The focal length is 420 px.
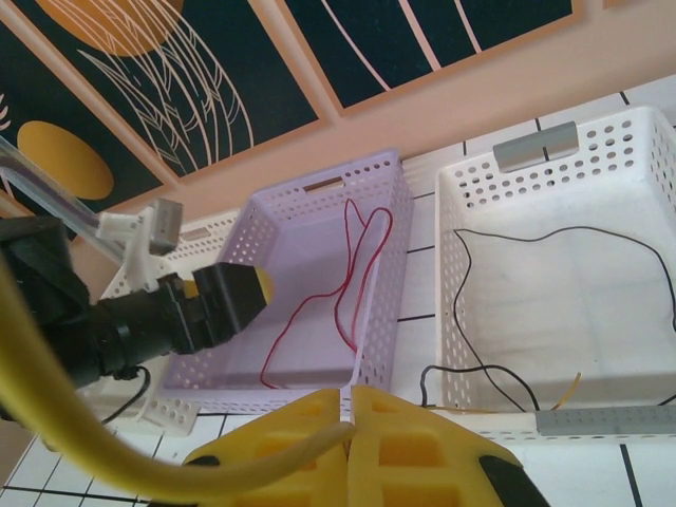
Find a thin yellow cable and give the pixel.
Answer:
(42, 391)

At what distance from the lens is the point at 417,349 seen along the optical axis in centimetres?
42.9

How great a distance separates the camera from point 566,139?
1.369 feet

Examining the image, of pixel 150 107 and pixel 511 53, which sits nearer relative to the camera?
pixel 511 53

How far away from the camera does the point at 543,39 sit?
51.1 centimetres

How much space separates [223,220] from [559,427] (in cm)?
54.9

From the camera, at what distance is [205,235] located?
0.71 m

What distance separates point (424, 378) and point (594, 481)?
0.14 metres

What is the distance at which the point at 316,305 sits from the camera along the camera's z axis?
1.773 ft

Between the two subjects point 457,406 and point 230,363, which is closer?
point 457,406

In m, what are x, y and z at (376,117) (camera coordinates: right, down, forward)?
(0.058, -0.210, 0.623)

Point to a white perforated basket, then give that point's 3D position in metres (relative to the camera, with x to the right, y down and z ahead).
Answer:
[549, 164], at (0.224, -0.099, 0.438)

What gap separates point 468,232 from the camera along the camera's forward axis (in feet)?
1.60

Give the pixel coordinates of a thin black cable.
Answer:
[549, 236]

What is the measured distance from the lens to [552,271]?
1.342 ft

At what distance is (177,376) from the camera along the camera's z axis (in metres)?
0.48

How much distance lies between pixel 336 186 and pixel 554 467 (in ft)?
1.40

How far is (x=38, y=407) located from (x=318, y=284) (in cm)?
52.6

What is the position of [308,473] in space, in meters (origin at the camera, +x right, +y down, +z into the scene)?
(-0.004, 0.031, 0.060)

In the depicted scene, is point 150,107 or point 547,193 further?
point 150,107
